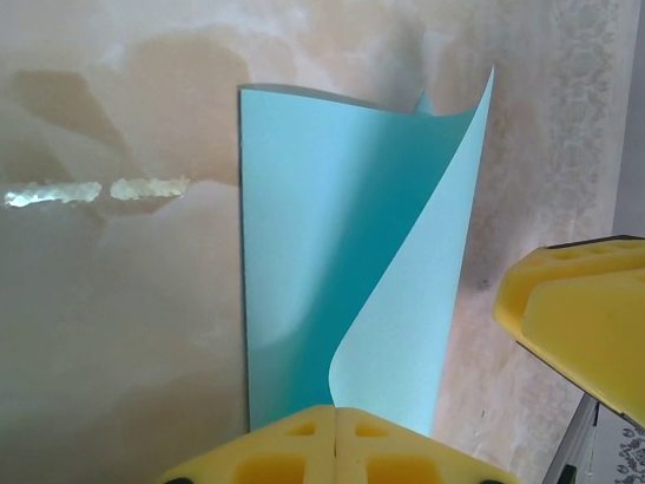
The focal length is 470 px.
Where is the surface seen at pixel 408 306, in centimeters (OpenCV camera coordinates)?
(2.1, 1.5, 11.0)

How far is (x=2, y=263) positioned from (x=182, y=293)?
0.027m

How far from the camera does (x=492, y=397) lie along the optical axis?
231 millimetres

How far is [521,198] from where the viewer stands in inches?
9.06

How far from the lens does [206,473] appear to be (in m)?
0.065

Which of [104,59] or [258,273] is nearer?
[104,59]

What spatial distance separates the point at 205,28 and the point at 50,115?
0.098 feet

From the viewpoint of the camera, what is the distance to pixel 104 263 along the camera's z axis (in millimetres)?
68

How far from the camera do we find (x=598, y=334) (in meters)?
0.099

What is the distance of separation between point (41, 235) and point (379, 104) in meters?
0.086

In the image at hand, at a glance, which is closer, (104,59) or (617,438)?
(104,59)

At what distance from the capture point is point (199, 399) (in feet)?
0.278

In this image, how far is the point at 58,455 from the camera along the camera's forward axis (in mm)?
65

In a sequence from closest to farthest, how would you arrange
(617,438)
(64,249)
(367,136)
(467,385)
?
(64,249), (367,136), (467,385), (617,438)

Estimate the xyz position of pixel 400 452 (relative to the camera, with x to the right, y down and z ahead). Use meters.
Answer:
(0.012, 0.033, 0.071)

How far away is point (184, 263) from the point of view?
79 millimetres

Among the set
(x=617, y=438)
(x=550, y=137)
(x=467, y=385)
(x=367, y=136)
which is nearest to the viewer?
(x=367, y=136)

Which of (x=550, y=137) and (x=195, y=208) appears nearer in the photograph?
(x=195, y=208)

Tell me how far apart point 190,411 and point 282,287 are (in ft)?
0.099

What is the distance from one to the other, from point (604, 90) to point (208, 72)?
0.410 meters

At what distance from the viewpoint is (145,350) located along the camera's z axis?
2.95 inches

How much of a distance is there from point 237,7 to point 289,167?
30 millimetres

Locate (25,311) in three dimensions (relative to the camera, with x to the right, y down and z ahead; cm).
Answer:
(-3.9, 0.9, 6.0)
